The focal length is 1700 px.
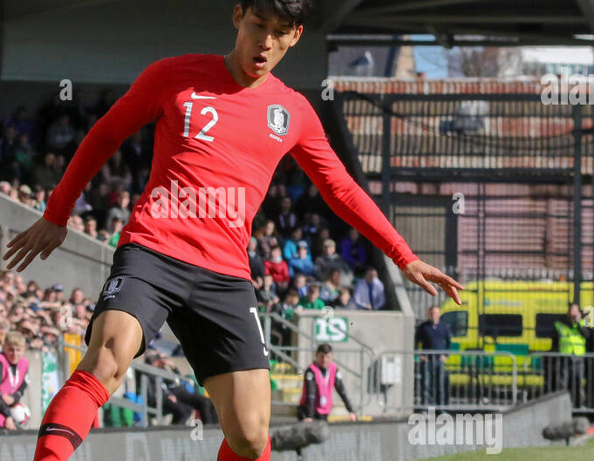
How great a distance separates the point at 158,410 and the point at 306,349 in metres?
7.40

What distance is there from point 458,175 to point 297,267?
8405 millimetres

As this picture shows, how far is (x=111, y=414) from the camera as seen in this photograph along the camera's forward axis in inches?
833

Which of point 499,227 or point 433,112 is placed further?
point 499,227

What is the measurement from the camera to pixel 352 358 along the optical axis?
29.4 metres

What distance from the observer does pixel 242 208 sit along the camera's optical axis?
22.1 feet

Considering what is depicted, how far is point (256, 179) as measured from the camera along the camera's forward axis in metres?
6.78

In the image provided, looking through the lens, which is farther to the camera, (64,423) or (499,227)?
(499,227)

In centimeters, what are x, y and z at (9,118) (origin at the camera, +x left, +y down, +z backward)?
(581, -226, -3402)

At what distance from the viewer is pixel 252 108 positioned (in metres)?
6.82

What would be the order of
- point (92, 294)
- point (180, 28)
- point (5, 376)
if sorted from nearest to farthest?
point (5, 376) < point (92, 294) < point (180, 28)

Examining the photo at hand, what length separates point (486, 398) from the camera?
2940cm

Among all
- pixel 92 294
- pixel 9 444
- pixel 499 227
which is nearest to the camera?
pixel 9 444

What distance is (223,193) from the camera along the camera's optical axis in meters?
6.67

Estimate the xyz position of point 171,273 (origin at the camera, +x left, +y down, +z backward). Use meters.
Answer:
(0.48, 0.16, -6.53)

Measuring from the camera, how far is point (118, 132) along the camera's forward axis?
270 inches

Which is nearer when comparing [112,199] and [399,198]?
[112,199]

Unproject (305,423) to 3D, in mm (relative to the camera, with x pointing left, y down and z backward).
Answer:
(-81, 1798, -15775)

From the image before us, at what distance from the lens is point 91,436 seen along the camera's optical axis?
13.1 metres

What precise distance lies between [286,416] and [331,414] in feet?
10.0

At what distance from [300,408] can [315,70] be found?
61.0 ft

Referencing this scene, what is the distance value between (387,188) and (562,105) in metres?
4.67

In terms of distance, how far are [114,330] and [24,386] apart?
1104cm
